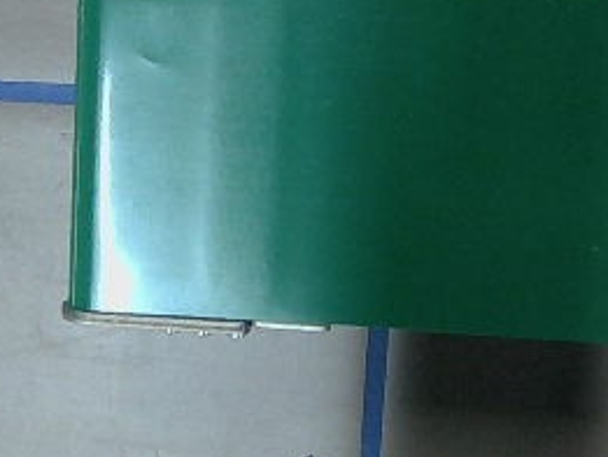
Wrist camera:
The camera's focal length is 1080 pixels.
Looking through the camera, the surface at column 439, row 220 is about 17.7 inches away.
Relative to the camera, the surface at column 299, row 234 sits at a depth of 17.8 inches.
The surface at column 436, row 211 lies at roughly 17.7 inches from the camera.
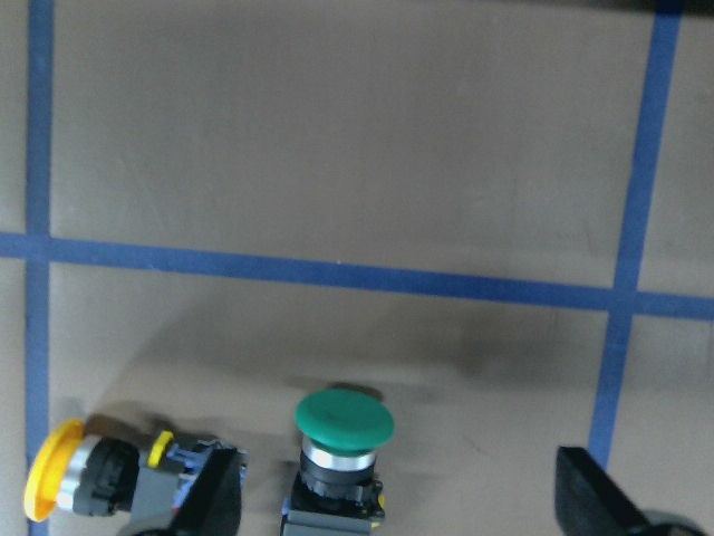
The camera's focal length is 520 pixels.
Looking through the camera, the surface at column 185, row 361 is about 8.5 inches away.
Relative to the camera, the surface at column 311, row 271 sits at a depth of 8.3 inches.
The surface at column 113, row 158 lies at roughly 8.0 inches from the camera.
